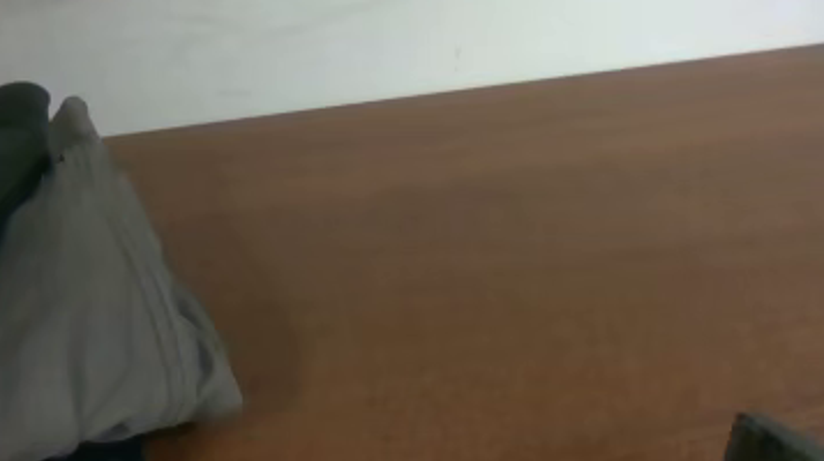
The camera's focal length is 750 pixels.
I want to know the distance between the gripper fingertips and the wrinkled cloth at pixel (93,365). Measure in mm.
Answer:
199mm.
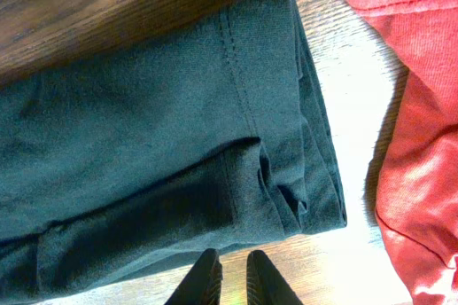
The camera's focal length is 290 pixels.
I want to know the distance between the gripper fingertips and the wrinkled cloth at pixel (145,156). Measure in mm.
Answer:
78mm.
